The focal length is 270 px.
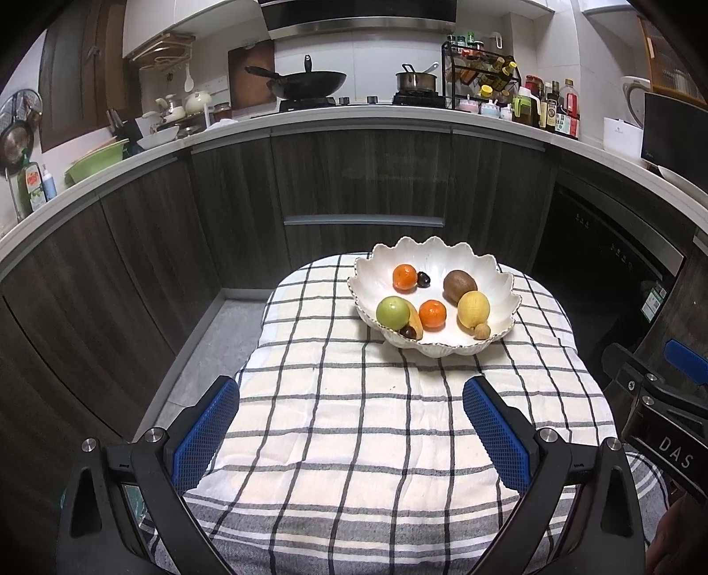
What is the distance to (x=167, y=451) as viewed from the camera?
0.189 ft

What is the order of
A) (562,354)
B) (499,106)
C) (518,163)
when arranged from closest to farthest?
(562,354) < (518,163) < (499,106)

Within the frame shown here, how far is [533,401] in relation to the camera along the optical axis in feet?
0.999

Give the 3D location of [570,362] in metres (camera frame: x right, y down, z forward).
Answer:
(0.374, 0.106, 0.342)

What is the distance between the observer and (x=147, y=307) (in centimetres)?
73.6

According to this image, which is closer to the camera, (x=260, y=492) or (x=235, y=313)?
(x=260, y=492)

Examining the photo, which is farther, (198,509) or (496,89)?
(496,89)

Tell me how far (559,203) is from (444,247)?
59.2cm

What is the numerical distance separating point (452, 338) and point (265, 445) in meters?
0.311

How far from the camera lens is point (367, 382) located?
0.361 meters

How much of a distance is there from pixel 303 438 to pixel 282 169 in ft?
2.808

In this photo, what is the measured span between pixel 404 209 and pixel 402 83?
54.8cm

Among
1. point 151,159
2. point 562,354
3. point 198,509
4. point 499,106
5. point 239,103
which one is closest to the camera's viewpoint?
point 198,509

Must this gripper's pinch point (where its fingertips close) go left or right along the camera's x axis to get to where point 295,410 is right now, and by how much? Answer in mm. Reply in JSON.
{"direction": "left", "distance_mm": 71}

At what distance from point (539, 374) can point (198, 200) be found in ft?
4.003

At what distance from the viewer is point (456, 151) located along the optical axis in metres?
0.743

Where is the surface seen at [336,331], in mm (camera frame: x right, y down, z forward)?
(-24, 51, 438)

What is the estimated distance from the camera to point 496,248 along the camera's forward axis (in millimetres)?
942

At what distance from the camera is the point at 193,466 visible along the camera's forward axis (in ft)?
0.210

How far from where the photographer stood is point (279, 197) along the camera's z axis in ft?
3.024

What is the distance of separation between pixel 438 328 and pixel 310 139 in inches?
28.68

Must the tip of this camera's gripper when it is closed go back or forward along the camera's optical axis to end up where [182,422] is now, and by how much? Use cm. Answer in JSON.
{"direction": "back", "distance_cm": 5.9}

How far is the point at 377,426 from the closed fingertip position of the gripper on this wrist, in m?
0.216

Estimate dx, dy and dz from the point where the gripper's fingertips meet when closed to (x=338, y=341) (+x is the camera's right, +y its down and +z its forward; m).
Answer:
(-0.019, 0.029, 0.292)

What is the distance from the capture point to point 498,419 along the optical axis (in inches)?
3.02

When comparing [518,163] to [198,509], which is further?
[518,163]

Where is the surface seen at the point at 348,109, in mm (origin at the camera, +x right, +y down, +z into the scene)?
(-7, -585, 685)
